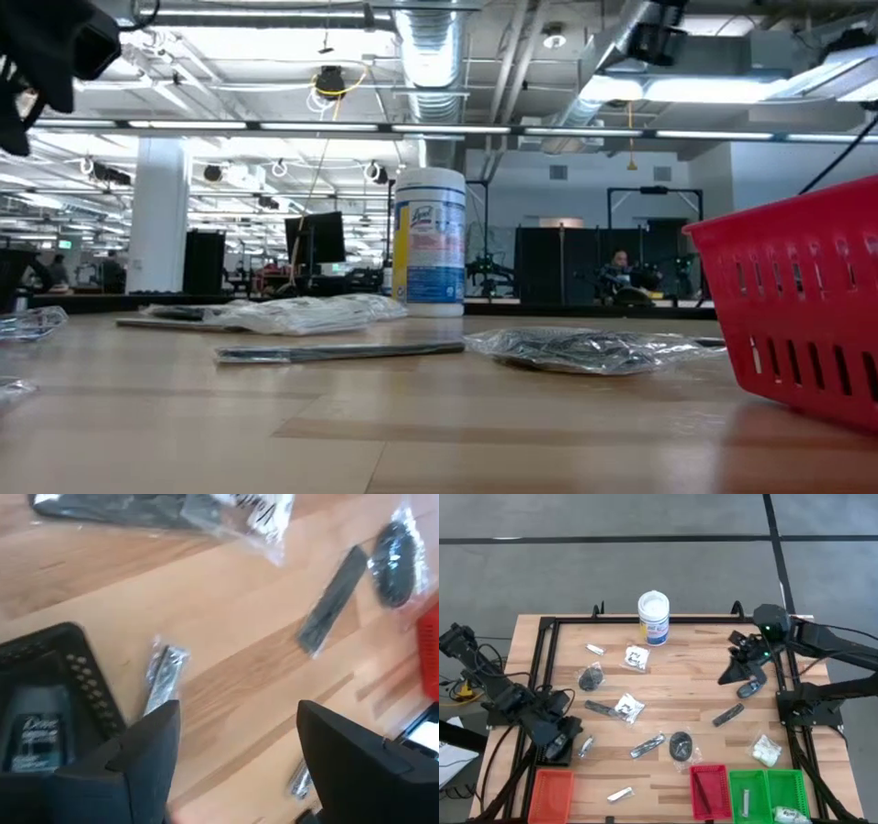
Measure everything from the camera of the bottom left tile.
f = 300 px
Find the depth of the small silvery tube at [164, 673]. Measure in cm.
Along the camera's viewing axis, the small silvery tube at [164, 673] is 22.2cm out.
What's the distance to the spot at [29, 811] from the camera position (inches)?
Looking through the camera, the spot at [29, 811] is about 1.4in away.
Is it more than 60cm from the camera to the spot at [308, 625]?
nope
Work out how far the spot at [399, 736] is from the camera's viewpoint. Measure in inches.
The depth of the spot at [399, 736] is 16.7in.
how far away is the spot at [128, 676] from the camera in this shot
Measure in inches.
The estimated depth of the spot at [128, 676] from the camera is 8.4in.
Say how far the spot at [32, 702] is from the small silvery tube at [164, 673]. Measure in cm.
A string stretched from the spot at [32, 702] to the small silvery tube at [164, 673] would measure 8.8cm.
